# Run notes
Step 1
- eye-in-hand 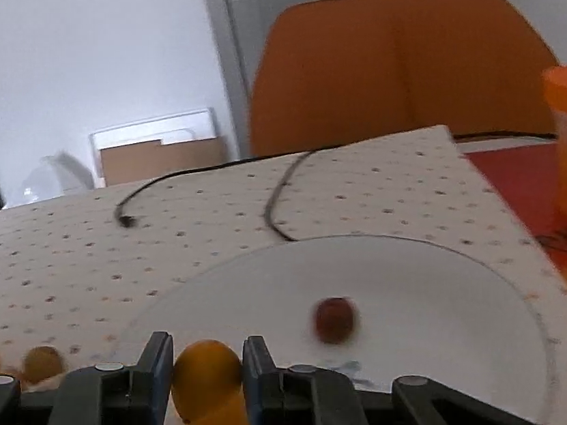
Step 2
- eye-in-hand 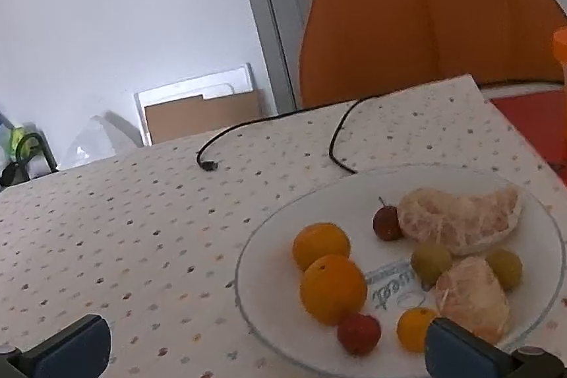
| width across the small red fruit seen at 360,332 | 1.0in |
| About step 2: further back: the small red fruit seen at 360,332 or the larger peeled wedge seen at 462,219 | the larger peeled wedge |
